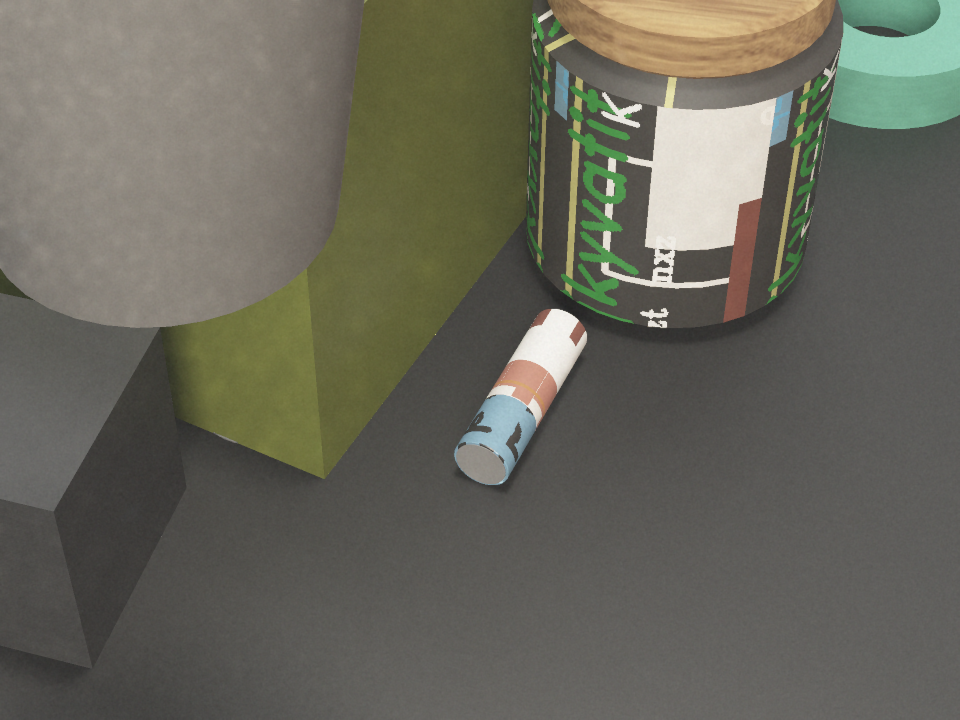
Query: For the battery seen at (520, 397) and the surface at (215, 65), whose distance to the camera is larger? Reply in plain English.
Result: Checking the battery seen at (520, 397) against the surface at (215, 65), the farther from the camera turns out to be the battery seen at (520, 397).
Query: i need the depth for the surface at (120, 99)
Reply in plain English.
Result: By my estimate, the surface at (120, 99) is 23.3 cm from the camera.
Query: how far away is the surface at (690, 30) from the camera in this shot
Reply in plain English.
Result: Relative to the camera, the surface at (690, 30) sits at a depth of 42.2 cm.
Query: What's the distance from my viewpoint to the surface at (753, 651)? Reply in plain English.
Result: The surface at (753, 651) appears at a camera distance of 42.1 cm.
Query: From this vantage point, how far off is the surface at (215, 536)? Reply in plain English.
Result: The z-distance from the camera to the surface at (215, 536) is 44.3 cm.
